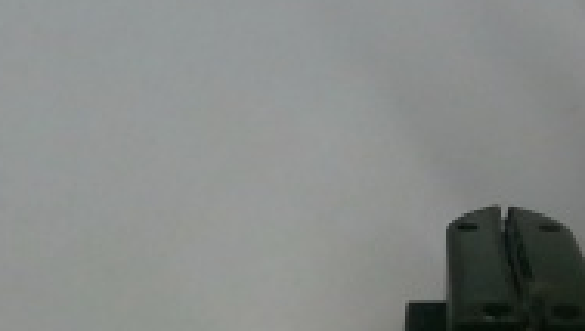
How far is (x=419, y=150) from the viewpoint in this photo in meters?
0.136

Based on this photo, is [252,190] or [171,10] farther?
[171,10]

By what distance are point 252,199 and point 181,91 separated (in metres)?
0.032

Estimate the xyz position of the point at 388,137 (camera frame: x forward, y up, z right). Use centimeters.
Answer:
(13.9, 0.6, 2.0)

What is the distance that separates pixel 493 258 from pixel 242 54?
0.292ft

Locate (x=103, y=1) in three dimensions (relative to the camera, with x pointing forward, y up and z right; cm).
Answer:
(17.2, 3.7, -4.2)

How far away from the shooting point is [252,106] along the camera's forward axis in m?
0.150

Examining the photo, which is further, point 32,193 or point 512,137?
point 32,193

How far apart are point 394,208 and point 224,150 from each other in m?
0.039

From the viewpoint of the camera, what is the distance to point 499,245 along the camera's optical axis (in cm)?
8.7

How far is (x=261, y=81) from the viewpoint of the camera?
0.500 feet

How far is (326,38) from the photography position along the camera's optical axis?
153mm

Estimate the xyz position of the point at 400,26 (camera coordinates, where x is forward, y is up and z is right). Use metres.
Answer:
(0.150, 0.031, 0.024)

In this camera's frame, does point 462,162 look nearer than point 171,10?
Yes

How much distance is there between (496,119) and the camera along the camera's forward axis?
13.5 centimetres

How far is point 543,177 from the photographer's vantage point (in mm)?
127

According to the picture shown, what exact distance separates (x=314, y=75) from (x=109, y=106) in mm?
45

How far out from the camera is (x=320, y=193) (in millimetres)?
138

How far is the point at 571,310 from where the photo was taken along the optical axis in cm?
7.1

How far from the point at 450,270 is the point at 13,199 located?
0.340ft

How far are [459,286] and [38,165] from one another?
0.350ft
